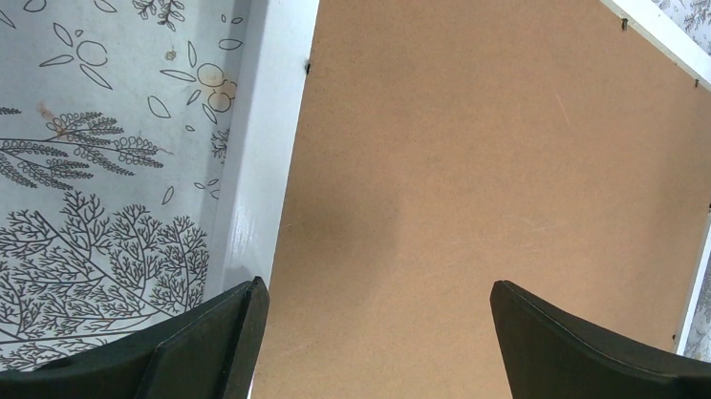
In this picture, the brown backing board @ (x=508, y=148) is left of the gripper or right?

right

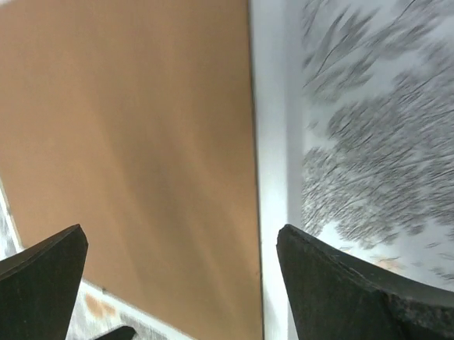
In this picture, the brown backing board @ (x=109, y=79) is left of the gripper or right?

left

